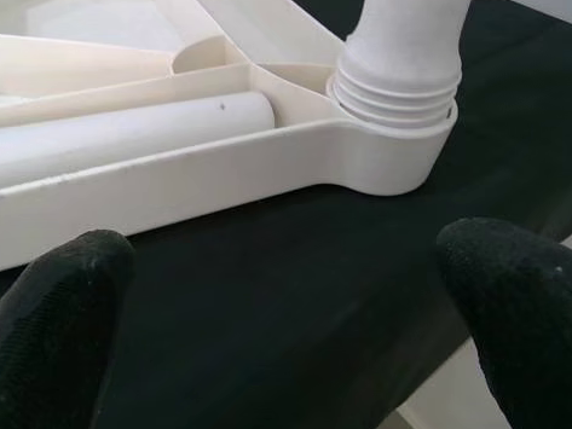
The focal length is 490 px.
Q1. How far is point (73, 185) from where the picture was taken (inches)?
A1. Estimated at 6.0 inches.

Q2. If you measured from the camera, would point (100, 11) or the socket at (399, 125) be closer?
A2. The socket at (399, 125), I think.

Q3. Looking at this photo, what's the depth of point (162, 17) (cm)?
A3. About 31.3 centimeters.

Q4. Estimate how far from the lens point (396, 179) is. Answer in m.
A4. Roughly 0.211 meters from the viewpoint.

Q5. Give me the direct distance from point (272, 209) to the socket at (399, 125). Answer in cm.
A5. 6.4 centimeters

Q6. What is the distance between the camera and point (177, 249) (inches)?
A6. 7.5 inches from the camera.

